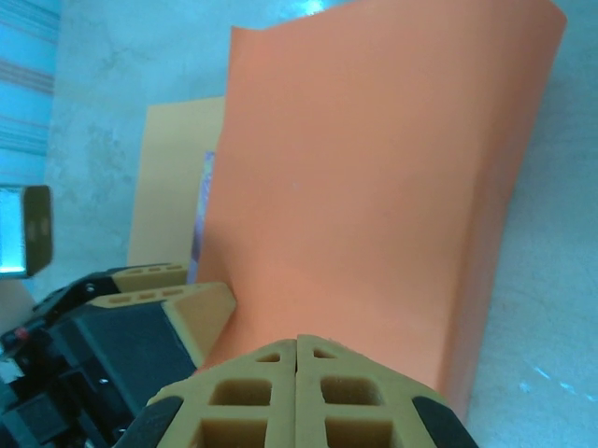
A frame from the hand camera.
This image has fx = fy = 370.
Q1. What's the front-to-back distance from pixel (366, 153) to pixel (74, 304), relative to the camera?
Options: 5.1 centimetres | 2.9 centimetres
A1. 5.1 centimetres

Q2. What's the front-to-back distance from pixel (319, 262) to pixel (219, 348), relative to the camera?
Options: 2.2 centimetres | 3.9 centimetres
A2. 3.9 centimetres

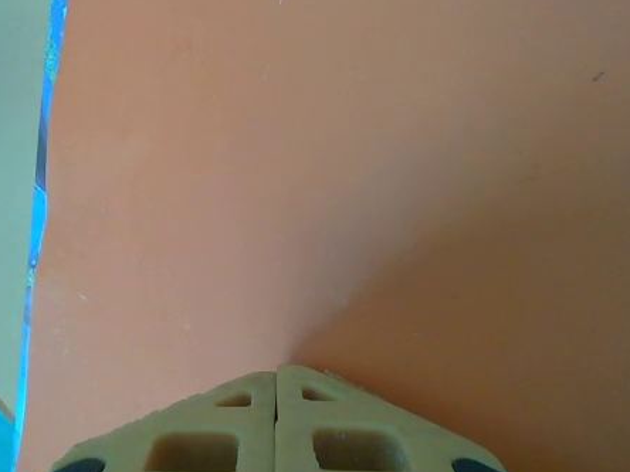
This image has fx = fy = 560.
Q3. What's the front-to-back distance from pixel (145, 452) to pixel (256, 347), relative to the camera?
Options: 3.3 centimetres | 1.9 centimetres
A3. 3.3 centimetres

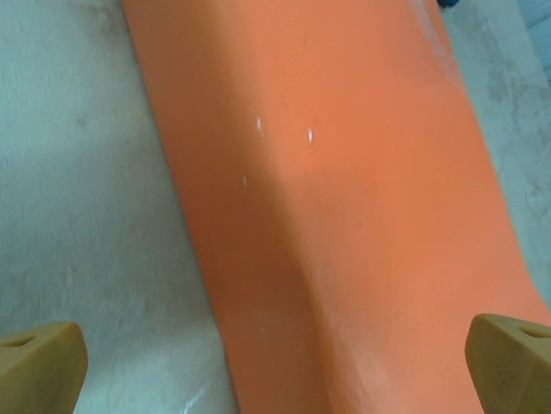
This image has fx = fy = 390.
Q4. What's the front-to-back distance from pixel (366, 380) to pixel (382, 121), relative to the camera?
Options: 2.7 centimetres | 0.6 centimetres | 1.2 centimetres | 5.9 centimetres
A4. 2.7 centimetres

